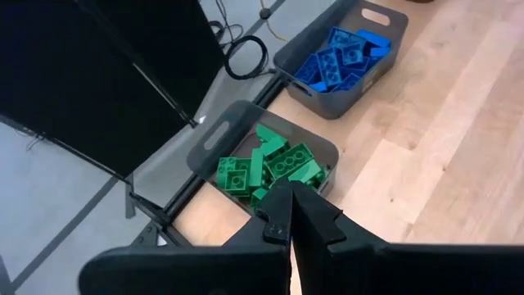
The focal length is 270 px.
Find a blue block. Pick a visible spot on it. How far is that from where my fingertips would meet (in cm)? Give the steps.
Where the fingertips would meet: at (288, 196), depth: about 11.0 cm
Blue block: at (382, 42), depth: about 46.1 cm
Ahead = object depth - fingertip depth = 46.1 - 11.0 = 35.1 cm
Right of the fingertips: about 19.7 cm
Down from the fingertips: about -20.8 cm
Total distance = sqrt(ahead^2 + right^2 + down^2) = sqrt(35.1^2 + 19.7^2 + (-20.8)^2) = 45.3 cm
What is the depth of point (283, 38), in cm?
182.9
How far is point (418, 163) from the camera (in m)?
0.382
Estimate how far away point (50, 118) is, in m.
1.170
